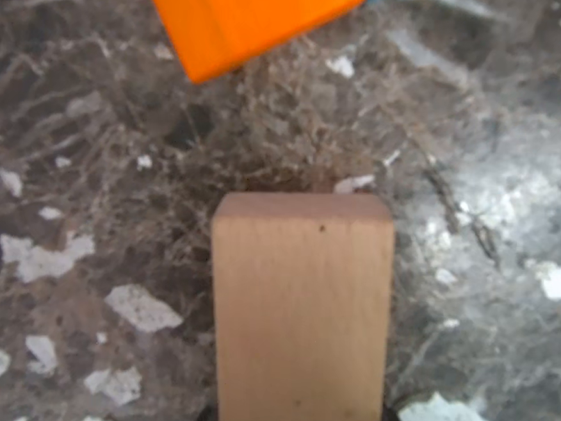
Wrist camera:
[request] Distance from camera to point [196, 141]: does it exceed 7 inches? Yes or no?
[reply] no
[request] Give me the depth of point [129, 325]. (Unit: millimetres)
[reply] Maybe 93 millimetres.
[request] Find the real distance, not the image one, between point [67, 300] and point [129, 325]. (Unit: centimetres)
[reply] Roughly 1.3 centimetres in a straight line.
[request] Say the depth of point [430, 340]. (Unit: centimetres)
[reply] Its depth is about 9.0 centimetres.
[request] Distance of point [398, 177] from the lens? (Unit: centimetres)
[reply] Maybe 7.9 centimetres.
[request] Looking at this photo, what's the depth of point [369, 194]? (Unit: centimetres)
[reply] 7.6 centimetres from the camera.
